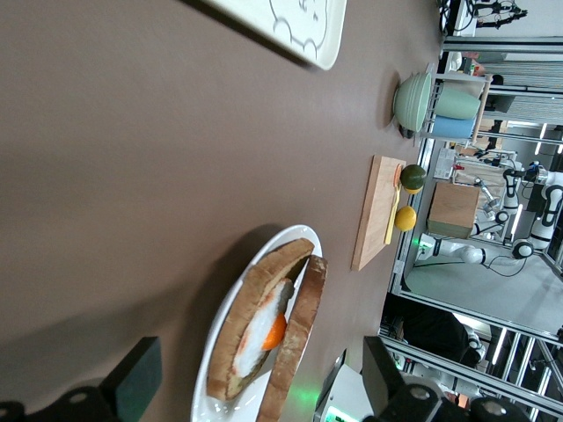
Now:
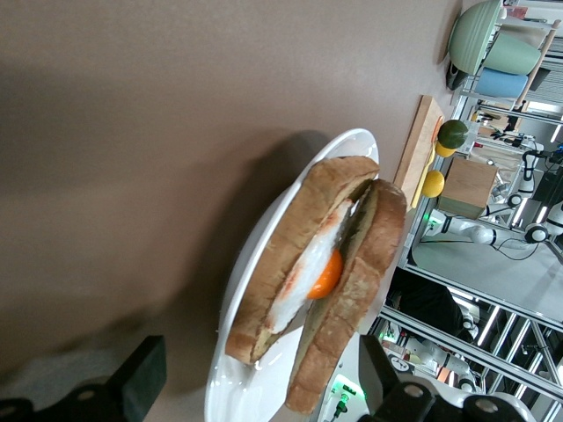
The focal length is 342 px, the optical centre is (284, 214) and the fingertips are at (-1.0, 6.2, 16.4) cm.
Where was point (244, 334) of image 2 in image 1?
[219, 380]
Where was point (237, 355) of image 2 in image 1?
[216, 396]
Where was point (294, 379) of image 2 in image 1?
[259, 410]
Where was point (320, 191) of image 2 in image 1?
[254, 285]
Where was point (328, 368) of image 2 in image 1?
[281, 400]
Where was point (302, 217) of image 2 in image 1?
[245, 301]
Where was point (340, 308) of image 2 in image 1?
[283, 356]
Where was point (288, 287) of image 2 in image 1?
[242, 346]
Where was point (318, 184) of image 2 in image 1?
[252, 281]
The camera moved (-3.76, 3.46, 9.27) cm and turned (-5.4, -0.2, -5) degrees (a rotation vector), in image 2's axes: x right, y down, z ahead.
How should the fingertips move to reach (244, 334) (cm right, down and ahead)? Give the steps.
Match in image 1: (219, 380)
Lens distortion: small
Corrected for the turn = (219, 380) rotated by (5.4, 0.2, 5) degrees = (210, 336)
Shift in x = 210 - 244 = -34 px
Pixels from centre = 210 - 284 = -74 px
Depth = (focal length · move right - pixels from centre · move ahead) / shift = (342 · (-3.76) - (-74) · 9.27) / (-34) = (-1285.92 - (-685.98)) / (-34) = -599.94 / (-34) = 17.6 cm
Right of the camera = (x - centre x) · depth / focal length = (244 - 284) · 17.6 / 342 = -2.1 cm
Down from the camera = (y - centre y) · depth / focal length = (334 - 214) · 17.6 / 342 = 6.2 cm
Offset = (right, down, depth) - fingertips = (-2.1, 6.2, 17.6) - (-1.0, 6.2, 16.4) = (-1.1, 0.0, 1.2) cm
Would the fingertips close on that exact spot? maybe
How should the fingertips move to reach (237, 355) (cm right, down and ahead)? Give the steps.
Match in image 1: (216, 396)
Lens distortion: small
Corrected for the turn = (216, 396) rotated by (5.4, 0.2, 5) degrees = (207, 350)
Shift in x = 207 - 237 = -30 px
Pixels from centre = 207 - 284 = -77 px
Depth = (focal length · move right - pixels from centre · move ahead) / shift = (342 · (-3.76) - (-77) · 9.27) / (-30) = (-1285.92 - (-713.79)) / (-30) = -572.13 / (-30) = 19.1 cm
Right of the camera = (x - centre x) · depth / focal length = (237 - 284) · 19.1 / 342 = -2.6 cm
Down from the camera = (y - centre y) · depth / focal length = (355 - 214) · 19.1 / 342 = 7.9 cm
Offset = (right, down, depth) - fingertips = (-2.6, 7.9, 19.1) - (-1.0, 6.2, 16.4) = (-1.6, 1.7, 2.7) cm
Would the fingertips close on that exact spot? no
